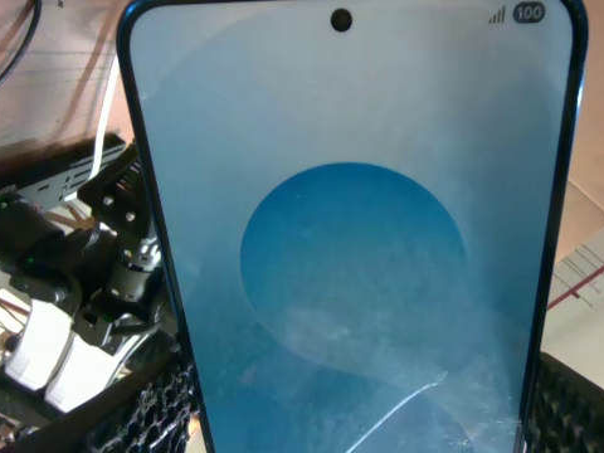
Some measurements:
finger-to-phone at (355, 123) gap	6cm
